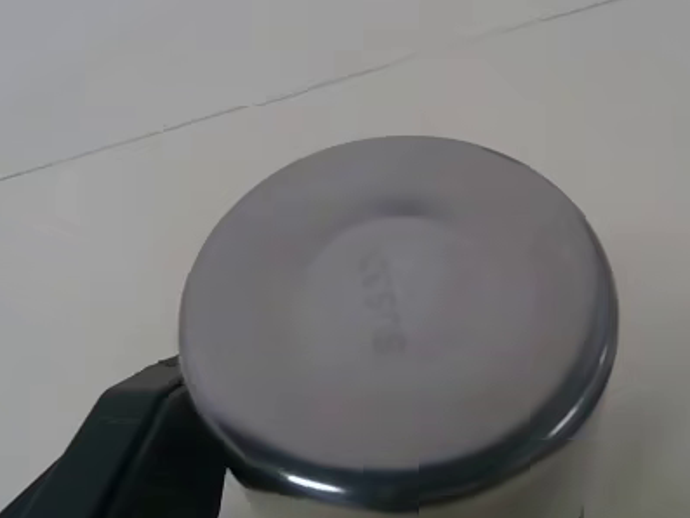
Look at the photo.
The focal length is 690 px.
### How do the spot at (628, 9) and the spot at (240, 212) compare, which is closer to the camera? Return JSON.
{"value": "spot at (240, 212)"}

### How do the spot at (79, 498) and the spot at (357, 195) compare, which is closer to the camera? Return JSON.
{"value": "spot at (79, 498)"}

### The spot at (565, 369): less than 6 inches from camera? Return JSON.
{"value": true}

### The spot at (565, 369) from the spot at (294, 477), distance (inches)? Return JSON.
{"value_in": 1.1}

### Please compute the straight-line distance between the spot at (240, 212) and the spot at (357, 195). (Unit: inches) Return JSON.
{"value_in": 0.6}

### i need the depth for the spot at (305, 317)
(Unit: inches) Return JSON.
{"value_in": 2.9}

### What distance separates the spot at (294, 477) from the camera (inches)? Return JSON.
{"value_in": 2.5}

